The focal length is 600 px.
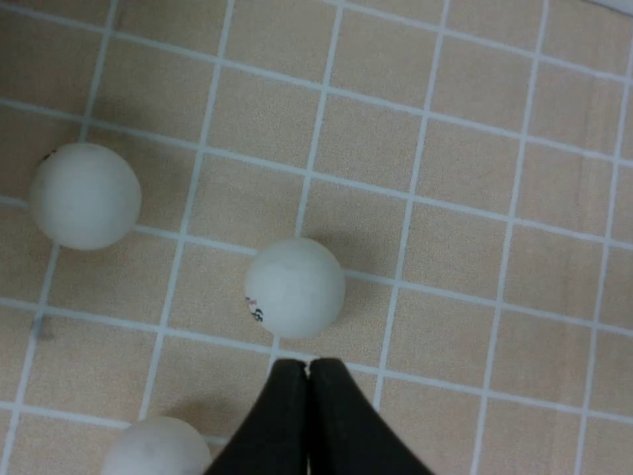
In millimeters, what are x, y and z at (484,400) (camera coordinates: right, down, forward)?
(73, 72, 266)

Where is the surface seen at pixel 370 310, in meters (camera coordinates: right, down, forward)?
(0.023, 0.032, 0.260)

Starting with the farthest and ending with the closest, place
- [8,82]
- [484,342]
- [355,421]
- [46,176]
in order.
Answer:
[484,342], [8,82], [46,176], [355,421]

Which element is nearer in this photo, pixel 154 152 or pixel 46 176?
pixel 46 176

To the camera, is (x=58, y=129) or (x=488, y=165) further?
(x=488, y=165)

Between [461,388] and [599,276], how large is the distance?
3.32 inches

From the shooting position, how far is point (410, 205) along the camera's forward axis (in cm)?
26.9

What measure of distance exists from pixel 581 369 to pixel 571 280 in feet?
0.13

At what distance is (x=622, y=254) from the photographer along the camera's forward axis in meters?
0.29

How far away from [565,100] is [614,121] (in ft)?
0.09

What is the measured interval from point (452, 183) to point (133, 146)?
5.54 inches

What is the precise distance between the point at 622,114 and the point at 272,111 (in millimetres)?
167

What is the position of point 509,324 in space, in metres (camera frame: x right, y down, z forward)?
(0.086, 0.039, 0.272)

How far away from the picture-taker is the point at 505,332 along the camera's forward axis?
0.890ft

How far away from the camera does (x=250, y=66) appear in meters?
0.26

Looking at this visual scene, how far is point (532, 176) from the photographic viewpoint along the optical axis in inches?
11.08

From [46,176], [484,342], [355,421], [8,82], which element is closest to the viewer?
[355,421]

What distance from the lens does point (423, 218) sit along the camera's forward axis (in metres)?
0.27

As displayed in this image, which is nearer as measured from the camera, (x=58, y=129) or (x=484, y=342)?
(x=58, y=129)

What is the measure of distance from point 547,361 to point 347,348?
9.2 cm

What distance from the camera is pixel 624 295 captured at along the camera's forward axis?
0.28 meters

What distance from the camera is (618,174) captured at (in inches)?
11.42

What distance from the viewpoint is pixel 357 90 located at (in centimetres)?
26.9
